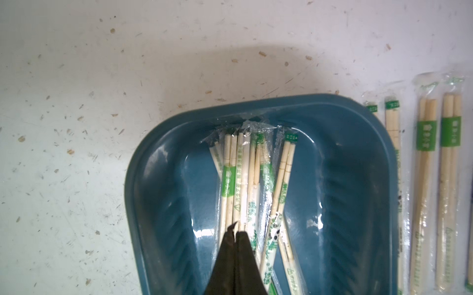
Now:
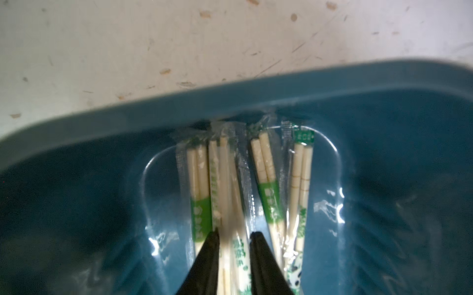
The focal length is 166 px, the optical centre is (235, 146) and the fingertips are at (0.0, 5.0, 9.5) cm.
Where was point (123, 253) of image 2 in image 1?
[172, 207]
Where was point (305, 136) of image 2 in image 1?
[291, 137]
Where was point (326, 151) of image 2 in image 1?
[308, 145]
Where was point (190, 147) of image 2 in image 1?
[227, 135]
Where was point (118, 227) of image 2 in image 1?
[170, 185]
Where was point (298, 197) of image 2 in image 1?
[283, 175]
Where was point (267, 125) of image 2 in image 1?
[270, 127]
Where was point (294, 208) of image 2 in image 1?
[279, 183]
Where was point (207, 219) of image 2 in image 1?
[233, 181]
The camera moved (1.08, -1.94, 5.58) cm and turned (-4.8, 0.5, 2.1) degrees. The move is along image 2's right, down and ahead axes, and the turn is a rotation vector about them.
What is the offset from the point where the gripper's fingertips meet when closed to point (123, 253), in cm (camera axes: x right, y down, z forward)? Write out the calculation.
In image 1: (172, 207)
Lens distortion: small
Corrected for the turn = (172, 207) rotated by (4.8, -0.5, -2.1) degrees = (174, 194)
Shift in y = 194 - 253 = -59 px
Pixels from centre = 194 - 146 = 48 px
Depth = (focal length * move down - pixels from centre * move ahead) / shift = (166 * (-1.94) - 48 * 5.58) / (-59) = (-322.04 - 267.84) / (-59) = -589.88 / (-59) = 10.0 cm
Right of the camera ~ -6.8 cm
Down from the camera ~ 6.1 cm
From the fingertips = (right, down, depth) - fingertips = (-6.8, 6.1, 10.0) - (0.0, 5.0, 9.5) = (-6.8, 1.1, 0.5) cm
Between the fingers? no
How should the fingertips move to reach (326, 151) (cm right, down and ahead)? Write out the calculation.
In image 1: (308, 145)
Lens distortion: small
Corrected for the turn = (308, 145) rotated by (4.8, -0.5, -2.1) degrees = (306, 128)
Shift in y = 128 - 151 = -23 px
Pixels from centre = 128 - 146 = -18 px
Depth = (focal length * move down - pixels from centre * move ahead) / shift = (166 * (-1.94) - (-18) * 5.58) / (-23) = (-322.04 - (-100.44)) / (-23) = -221.6 / (-23) = 9.6 cm
Right of the camera = (x - centre x) * depth / focal length = (326 - 235) * 9.6 / 166 = 5.3 cm
Down from the camera = (y - centre y) * depth / focal length = (151 - 146) * 9.6 / 166 = 0.3 cm
From the fingertips = (right, down, depth) - fingertips = (5.3, 0.3, 9.6) - (0.0, 5.0, 9.5) = (5.3, -4.7, 0.1) cm
Between the fingers? no
